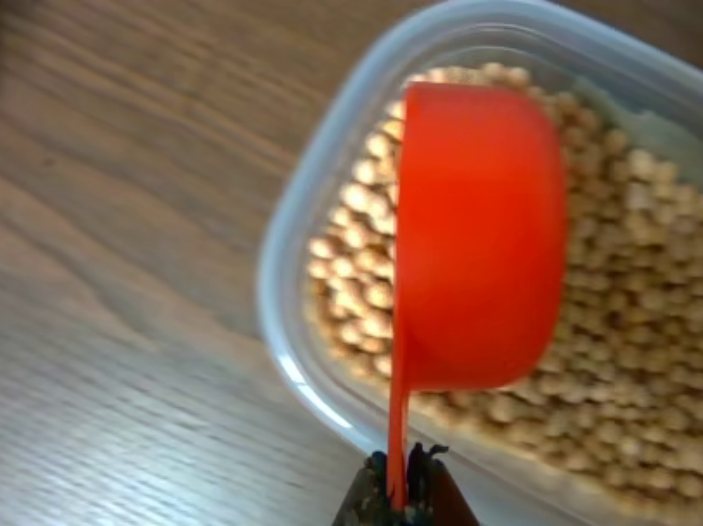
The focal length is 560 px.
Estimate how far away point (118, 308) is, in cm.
20.7
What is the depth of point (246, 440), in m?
0.207
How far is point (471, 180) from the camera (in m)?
0.095
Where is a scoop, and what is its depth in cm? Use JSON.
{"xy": [483, 180], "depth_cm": 9.6}
